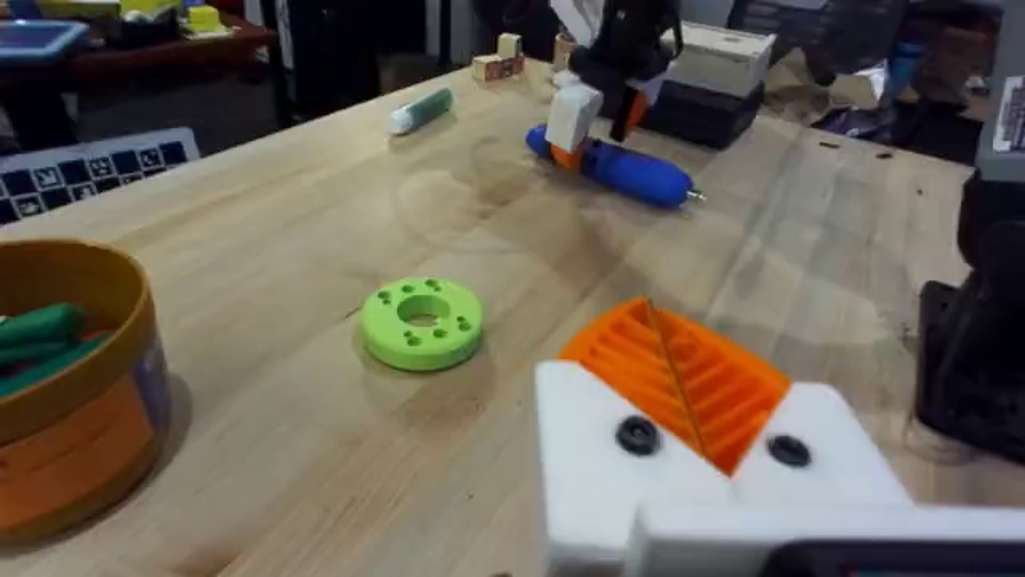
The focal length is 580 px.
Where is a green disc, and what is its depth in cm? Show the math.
Location: (422, 311)
Opposite edges: (362, 324), (481, 324)
Size in the image = 481 - 362 = 119 px
Real size ≈ 8.2 cm
Distance = focal length · real size / size in the image = 580 · 8.2 / 119 = 40.0 cm
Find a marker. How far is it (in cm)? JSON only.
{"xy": [422, 111], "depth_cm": 75.1}
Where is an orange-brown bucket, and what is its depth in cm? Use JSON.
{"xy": [84, 423], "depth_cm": 26.2}
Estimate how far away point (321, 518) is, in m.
0.307
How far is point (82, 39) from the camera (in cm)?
121.9
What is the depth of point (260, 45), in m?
1.450
